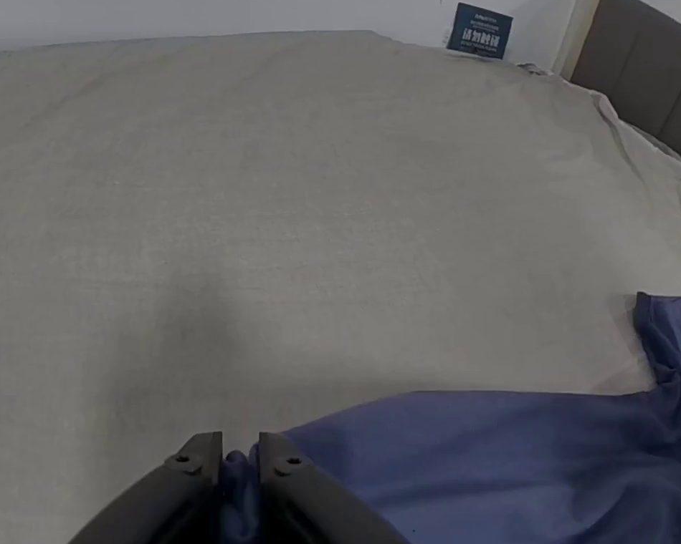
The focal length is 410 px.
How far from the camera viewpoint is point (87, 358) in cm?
20.5

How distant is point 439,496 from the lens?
7.31 inches

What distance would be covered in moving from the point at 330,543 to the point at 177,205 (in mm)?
293

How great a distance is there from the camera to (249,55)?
56.7 centimetres

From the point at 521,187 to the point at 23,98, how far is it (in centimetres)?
63.4

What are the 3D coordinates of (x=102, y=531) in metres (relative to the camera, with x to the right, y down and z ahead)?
(-0.040, 0.048, 0.055)

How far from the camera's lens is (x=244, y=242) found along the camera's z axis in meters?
0.29

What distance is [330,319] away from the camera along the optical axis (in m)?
0.27

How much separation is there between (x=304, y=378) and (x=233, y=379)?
4.2 cm

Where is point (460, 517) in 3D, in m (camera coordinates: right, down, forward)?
(0.068, 0.124, 0.183)

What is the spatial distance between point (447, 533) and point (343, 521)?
14.7 cm

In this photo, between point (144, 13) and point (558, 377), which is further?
point (144, 13)

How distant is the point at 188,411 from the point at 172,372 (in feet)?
0.09

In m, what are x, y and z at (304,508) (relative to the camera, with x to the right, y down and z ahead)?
(-0.005, 0.048, 0.073)

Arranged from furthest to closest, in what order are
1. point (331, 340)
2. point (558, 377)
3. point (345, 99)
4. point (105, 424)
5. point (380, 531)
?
point (345, 99)
point (558, 377)
point (331, 340)
point (105, 424)
point (380, 531)

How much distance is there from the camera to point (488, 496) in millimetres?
191

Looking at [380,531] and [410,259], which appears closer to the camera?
[380,531]

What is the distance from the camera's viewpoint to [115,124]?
0.37 metres

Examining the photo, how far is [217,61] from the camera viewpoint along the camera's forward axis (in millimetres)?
533

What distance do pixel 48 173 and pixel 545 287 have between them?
46.7 centimetres

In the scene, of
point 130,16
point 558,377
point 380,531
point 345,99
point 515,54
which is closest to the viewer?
point 380,531

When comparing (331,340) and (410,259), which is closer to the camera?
(331,340)

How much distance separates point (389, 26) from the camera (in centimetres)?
79.7
